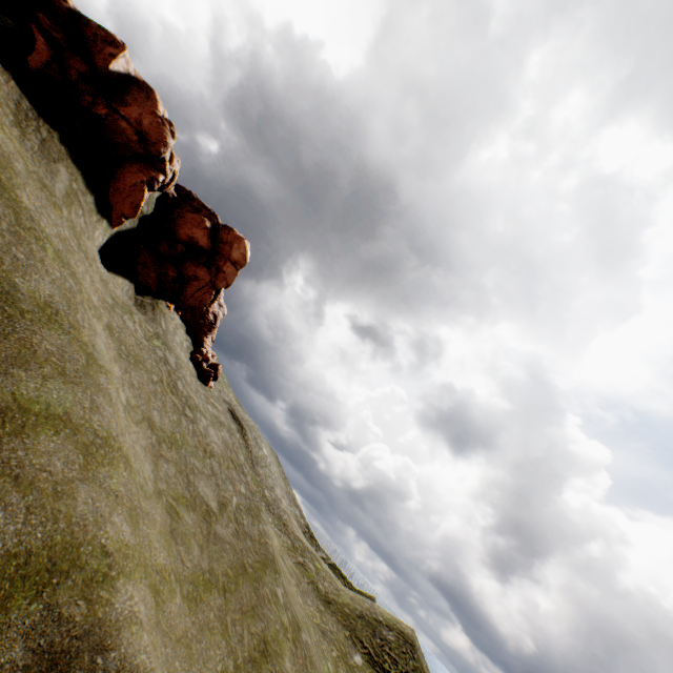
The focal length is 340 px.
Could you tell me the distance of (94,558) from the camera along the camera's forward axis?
7.62 m

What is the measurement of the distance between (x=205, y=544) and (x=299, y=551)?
25.0 metres

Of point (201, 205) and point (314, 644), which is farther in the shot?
point (201, 205)

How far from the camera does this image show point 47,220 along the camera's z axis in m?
11.8

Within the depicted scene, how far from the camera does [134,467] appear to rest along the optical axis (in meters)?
11.6

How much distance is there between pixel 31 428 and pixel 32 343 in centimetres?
236

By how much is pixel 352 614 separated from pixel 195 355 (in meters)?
28.7

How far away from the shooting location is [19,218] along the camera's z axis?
10086mm

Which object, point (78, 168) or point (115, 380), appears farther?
point (78, 168)

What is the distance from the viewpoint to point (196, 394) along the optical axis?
22.2 m

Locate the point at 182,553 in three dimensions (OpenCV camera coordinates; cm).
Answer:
(-594, 837, 1298)

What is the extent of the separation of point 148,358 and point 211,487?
7719 mm

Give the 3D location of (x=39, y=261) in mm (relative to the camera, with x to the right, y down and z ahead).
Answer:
(-9021, -2283, 10219)

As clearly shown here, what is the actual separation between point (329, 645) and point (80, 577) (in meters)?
27.3

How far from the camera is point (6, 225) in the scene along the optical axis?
9422mm

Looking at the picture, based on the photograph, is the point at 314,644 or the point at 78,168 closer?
the point at 78,168

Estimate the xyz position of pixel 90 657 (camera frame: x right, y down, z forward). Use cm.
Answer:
(-473, 619, 648)

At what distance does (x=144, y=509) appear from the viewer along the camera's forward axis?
11.1 m

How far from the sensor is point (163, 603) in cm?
988

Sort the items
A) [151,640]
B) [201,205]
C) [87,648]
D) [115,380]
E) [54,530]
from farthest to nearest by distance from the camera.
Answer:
[201,205]
[115,380]
[151,640]
[54,530]
[87,648]

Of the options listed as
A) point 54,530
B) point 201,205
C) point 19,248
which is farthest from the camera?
point 201,205

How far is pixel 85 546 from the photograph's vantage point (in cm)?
758

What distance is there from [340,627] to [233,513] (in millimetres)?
19179
